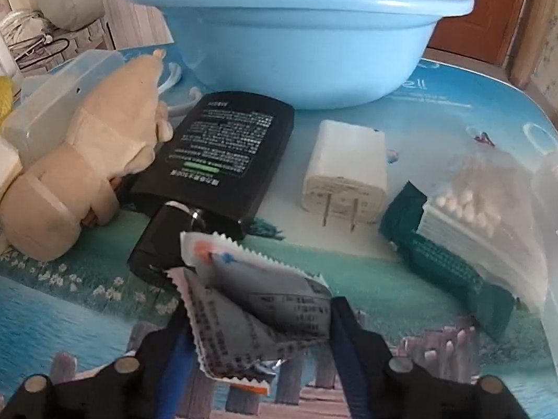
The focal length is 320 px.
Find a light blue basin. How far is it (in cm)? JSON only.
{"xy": [315, 28], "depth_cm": 13.2}
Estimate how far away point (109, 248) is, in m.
0.15
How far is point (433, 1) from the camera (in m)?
0.11
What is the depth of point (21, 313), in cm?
12.6
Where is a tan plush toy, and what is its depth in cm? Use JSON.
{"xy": [115, 129], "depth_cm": 13.4}
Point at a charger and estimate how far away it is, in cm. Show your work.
Location: (344, 184)
Opposite edges: (307, 168), (386, 184)
Apparent span = √((386 - 307)² + (184 - 168)²) = 81 px
Real span ≈ 3.6 cm
Depth = focal length · real span / apparent span = 320 · 3.6 / 81 = 14.2 cm
